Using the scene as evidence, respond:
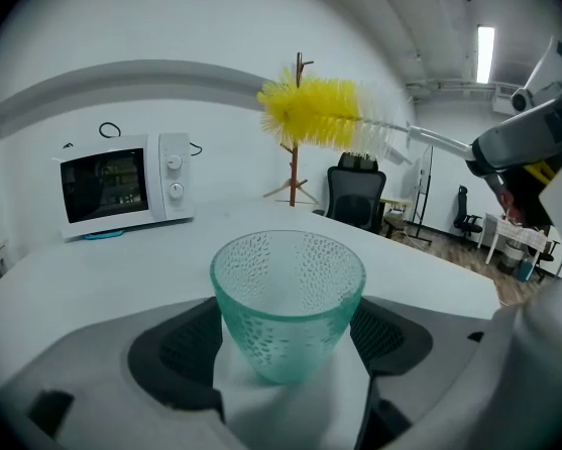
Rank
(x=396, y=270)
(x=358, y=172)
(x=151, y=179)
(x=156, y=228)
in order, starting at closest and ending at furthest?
1. (x=396, y=270)
2. (x=151, y=179)
3. (x=156, y=228)
4. (x=358, y=172)

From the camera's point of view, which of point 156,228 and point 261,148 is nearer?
point 156,228

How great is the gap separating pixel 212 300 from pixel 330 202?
1.32 m

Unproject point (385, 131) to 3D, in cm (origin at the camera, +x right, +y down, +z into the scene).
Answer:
(6.9, -6.3, 7.9)

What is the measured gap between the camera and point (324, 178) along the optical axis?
50.51 inches

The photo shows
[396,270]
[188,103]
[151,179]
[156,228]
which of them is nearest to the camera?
[396,270]

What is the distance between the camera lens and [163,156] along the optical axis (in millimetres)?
319

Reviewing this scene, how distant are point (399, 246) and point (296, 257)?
13.06 inches

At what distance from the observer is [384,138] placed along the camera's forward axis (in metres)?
0.08

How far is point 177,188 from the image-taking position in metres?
0.36

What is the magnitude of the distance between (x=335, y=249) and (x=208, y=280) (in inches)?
6.95

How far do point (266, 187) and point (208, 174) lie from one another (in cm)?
38.3

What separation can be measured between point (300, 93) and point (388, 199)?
5.357ft

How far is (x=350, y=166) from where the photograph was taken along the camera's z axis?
1208 mm

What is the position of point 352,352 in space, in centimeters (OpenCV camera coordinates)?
(6.1, 11.2, 10.1)

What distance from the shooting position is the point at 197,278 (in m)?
0.19

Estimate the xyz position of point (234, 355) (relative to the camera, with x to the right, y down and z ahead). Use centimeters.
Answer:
(-3.9, 10.6, 10.0)

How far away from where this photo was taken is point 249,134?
85.1 cm

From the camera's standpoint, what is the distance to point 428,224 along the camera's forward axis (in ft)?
7.76

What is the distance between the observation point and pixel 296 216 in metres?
0.51

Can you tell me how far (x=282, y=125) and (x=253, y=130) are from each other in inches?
35.58

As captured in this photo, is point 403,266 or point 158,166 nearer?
point 403,266

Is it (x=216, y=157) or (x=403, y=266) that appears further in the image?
(x=216, y=157)
